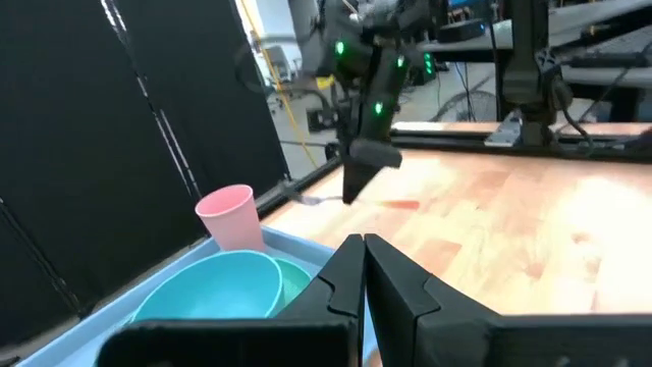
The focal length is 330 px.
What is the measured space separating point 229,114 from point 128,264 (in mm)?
1268

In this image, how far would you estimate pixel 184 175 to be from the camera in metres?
2.35

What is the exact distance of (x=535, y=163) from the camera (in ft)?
1.91

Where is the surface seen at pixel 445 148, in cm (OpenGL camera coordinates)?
(25.6, 8.5, -72.1)

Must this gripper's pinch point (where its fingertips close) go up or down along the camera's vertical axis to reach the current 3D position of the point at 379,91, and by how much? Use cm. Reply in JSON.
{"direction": "up", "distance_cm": 13.2}

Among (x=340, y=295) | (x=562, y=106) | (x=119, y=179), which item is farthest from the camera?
(x=119, y=179)

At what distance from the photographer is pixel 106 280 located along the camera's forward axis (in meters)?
2.07

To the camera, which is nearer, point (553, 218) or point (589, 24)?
point (553, 218)

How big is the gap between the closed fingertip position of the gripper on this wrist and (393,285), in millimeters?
39

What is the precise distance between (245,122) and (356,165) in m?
2.41

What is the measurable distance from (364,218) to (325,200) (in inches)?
4.38

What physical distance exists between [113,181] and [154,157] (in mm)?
283

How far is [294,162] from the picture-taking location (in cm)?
360.2

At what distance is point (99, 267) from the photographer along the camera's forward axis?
202.5cm

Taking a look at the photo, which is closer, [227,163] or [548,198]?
[548,198]

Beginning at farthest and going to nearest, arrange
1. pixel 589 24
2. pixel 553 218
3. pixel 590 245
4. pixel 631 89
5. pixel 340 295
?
1. pixel 589 24
2. pixel 631 89
3. pixel 553 218
4. pixel 590 245
5. pixel 340 295

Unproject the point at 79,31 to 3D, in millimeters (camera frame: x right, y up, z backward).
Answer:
(-1346, 843, -1765)

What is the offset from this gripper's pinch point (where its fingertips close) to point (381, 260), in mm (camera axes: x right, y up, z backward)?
(3, 0, 25)

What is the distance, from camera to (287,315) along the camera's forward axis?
0.193 ft

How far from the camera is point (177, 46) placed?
7.096 ft

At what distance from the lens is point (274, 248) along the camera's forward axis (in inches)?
20.80

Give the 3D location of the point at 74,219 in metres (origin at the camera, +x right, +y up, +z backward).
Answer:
(-1.469, -0.189, -1.889)

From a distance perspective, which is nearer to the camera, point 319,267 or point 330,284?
point 330,284

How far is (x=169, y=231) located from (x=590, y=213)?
95.08 inches

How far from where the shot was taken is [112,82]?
1914 millimetres

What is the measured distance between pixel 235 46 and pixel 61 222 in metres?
1.63

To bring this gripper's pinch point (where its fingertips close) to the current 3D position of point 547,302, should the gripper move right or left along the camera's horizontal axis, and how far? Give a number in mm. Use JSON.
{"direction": "right", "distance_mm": 210}
